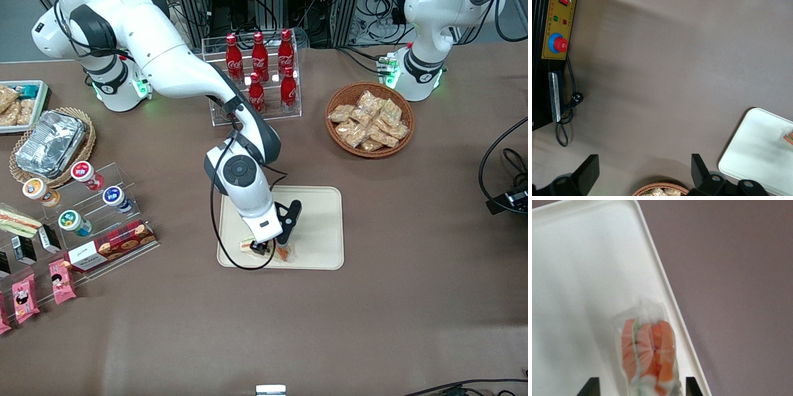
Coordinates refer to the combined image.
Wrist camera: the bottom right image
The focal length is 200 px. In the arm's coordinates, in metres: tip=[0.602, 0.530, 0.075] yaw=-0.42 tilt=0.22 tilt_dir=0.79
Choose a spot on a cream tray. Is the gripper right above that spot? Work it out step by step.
Cream tray: at (557, 296)
Going straight down, the gripper lands at: (643, 373)
Gap right in the picture ≈ -0.101 m
Gap up in the picture ≈ 0.084 m
Picture right, in the arm's axes = (cos(yaw), sin(yaw)) = (cos(-0.42), sin(-0.42)) = (0.913, -0.408)
Picture up, in the arm's axes = (-sin(yaw), cos(yaw)) = (0.408, 0.913)
Move = gap right × picture right + gap up × picture up = -0.101 × (0.913, -0.408) + 0.084 × (0.408, 0.913) = (-0.058, 0.118) m
Target = tip + move = (0.602, 0.530) + (-0.058, 0.118) = (0.544, 0.648) m
Length of the move = √((-0.058)² + 0.118²) = 0.131 m
Lined up (within 0.02 m)? 0.131 ≥ 0.02, so no
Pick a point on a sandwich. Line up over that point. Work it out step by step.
Sandwich: at (648, 360)
Going straight down, the gripper lands at: (643, 373)
Gap right in the picture ≈ 0.005 m
Gap up in the picture ≈ 0.013 m
Picture right, in the arm's axes = (cos(yaw), sin(yaw)) = (cos(-0.42), sin(-0.42)) = (0.913, -0.408)
Picture up, in the arm's axes = (-sin(yaw), cos(yaw)) = (0.408, 0.913)
Move = gap right × picture right + gap up × picture up = 0.005 × (0.913, -0.408) + 0.013 × (0.408, 0.913) = (0.010, 0.010) m
Target = tip + move = (0.602, 0.530) + (0.010, 0.010) = (0.612, 0.540) m
Length of the move = √(0.010² + 0.010²) = 0.014 m
Lined up already (within 0.02 m)? 0.014 < 0.02, so yes
